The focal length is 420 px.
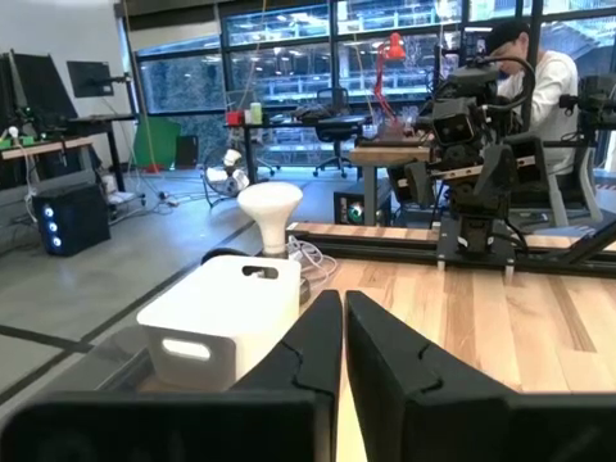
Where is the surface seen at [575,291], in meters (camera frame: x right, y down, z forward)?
(0.393, 0.090, 0.608)

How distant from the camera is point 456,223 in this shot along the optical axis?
808 millimetres

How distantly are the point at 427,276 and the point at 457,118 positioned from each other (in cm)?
27.4

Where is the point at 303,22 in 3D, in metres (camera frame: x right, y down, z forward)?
(-0.049, -2.225, 4.438)

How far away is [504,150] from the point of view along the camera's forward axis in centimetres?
48.2

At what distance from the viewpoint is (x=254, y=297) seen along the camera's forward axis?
1.987 feet

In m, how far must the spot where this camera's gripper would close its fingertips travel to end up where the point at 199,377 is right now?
0.368

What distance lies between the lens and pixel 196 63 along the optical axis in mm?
4977

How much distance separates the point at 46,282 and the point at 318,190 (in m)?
2.280

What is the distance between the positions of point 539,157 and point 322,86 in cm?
433.4

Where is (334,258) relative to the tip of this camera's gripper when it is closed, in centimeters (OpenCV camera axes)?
(3.9, 3.1, 67.0)

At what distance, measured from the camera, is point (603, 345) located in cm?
48.6

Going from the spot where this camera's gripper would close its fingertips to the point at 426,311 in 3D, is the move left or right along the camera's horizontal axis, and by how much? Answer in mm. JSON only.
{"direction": "right", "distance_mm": 157}

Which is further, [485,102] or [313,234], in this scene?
[313,234]

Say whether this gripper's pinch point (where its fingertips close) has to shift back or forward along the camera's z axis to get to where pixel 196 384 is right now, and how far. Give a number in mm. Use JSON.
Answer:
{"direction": "forward", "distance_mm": 325}

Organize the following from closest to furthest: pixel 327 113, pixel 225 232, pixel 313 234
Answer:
pixel 313 234, pixel 225 232, pixel 327 113

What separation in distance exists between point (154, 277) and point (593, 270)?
8.509 feet

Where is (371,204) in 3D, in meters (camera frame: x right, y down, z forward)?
(0.298, -0.124, 1.966)

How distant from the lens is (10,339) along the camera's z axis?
2144mm

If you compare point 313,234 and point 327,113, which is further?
point 327,113

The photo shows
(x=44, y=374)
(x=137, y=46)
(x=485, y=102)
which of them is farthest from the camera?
(x=137, y=46)

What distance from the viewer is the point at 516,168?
501mm

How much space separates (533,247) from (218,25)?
4880mm

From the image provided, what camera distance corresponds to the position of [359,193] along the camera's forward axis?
2.605 m

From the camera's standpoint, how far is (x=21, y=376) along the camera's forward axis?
1837mm

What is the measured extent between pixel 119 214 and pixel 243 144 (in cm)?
144.9

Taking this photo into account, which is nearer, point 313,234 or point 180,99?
point 313,234
